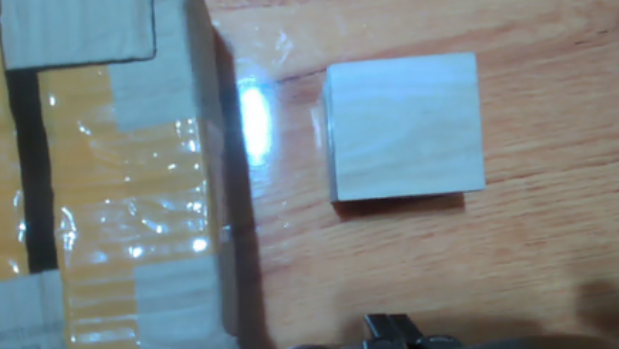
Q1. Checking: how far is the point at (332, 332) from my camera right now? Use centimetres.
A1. about 32.0 centimetres

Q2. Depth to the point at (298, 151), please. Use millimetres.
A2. about 325 millimetres

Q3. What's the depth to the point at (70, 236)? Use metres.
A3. about 0.205 metres

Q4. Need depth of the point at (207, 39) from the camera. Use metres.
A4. about 0.282 metres

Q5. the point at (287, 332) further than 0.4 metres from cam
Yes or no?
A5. no

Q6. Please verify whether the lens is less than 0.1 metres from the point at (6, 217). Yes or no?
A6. no

